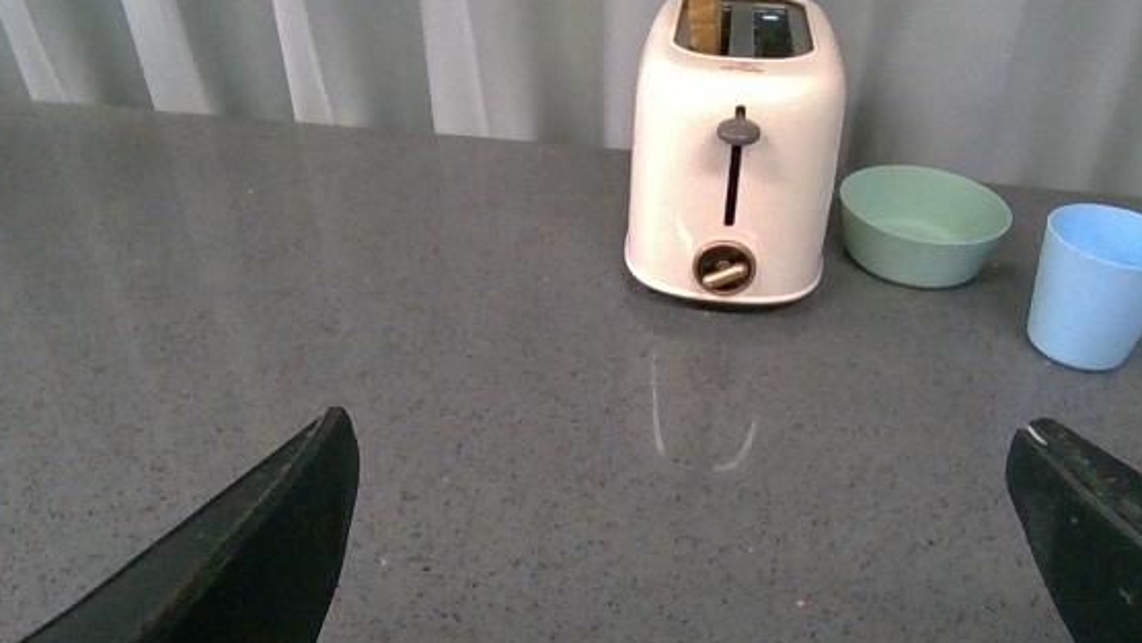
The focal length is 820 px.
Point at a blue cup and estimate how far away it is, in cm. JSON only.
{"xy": [1104, 282], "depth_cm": 46.5}
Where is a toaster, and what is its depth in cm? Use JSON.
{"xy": [736, 148], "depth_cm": 47.0}
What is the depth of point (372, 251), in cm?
61.4
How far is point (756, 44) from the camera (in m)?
0.529
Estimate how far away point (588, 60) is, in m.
0.748
